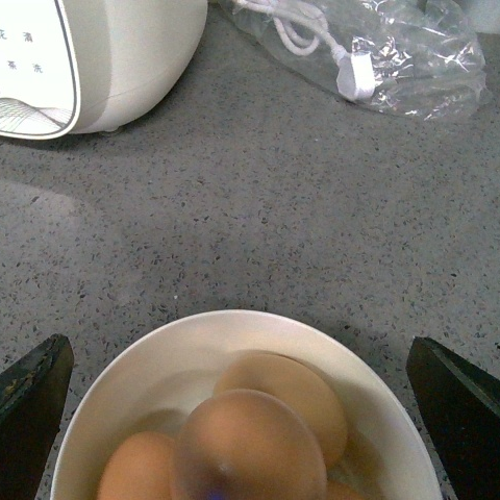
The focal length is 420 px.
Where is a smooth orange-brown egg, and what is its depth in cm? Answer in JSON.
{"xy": [276, 375], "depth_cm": 14.8}
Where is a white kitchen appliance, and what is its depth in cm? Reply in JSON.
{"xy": [15, 68], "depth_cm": 22.4}
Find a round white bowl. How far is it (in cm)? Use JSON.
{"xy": [168, 372], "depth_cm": 16.1}
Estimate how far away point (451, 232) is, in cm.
24.5
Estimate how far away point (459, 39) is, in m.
0.294
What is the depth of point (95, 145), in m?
0.293
